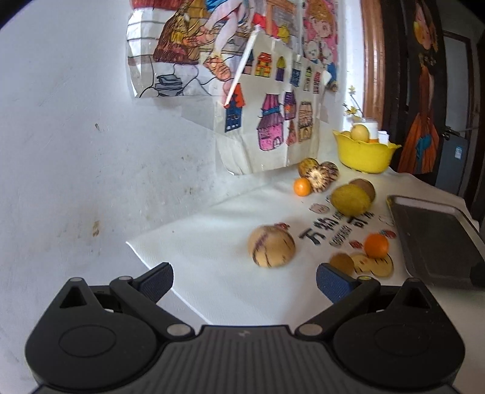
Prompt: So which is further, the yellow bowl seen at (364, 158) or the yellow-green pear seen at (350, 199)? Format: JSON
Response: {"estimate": "yellow bowl"}

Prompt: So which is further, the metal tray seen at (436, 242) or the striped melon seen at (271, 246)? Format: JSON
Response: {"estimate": "metal tray"}

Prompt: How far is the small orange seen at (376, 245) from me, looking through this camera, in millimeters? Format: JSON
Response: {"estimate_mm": 242}

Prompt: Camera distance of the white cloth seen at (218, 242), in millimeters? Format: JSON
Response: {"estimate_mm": 275}

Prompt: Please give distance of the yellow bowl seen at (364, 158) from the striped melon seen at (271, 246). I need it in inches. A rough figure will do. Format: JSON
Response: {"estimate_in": 19}

